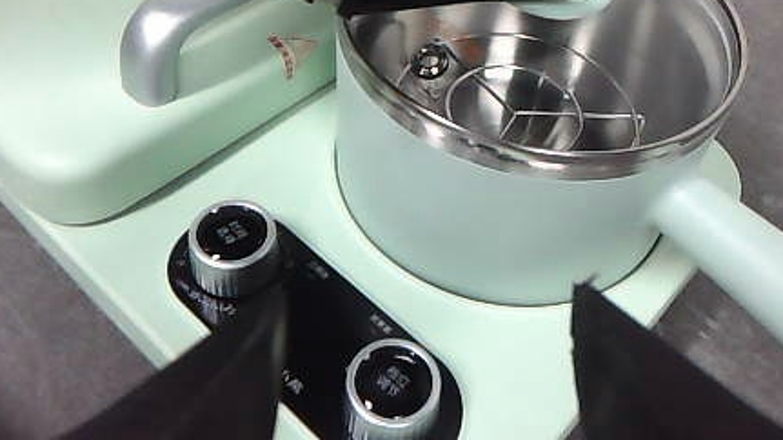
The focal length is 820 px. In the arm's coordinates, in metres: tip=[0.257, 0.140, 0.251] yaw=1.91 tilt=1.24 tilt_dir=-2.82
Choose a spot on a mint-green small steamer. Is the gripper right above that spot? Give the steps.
Mint-green small steamer: pixel (504, 177)
Spot straight below the gripper: below the image
Offset right in the image ~ 0.031 m
Offset up in the image ~ 0.122 m
Image right, in the arm's axes = (cos(yaw), sin(yaw)) = (cos(1.91), sin(1.91)) = (-0.333, 0.943)
Image up, in the arm's axes = (-sin(yaw), cos(yaw)) = (-0.943, -0.333)
Move = offset right * image right + offset up * image up = 0.031 * (-0.333, 0.943) + 0.122 * (-0.943, -0.333) = (-0.125, -0.011) m
Goal = tip + move = (0.257, 0.140) + (-0.125, -0.011) = (0.132, 0.129) m
Length of the move = sqrt((-0.125)**2 + (-0.011)**2) = 0.125 m
Lined up (within 0.02 m)? 0.125 >= 0.02, so no
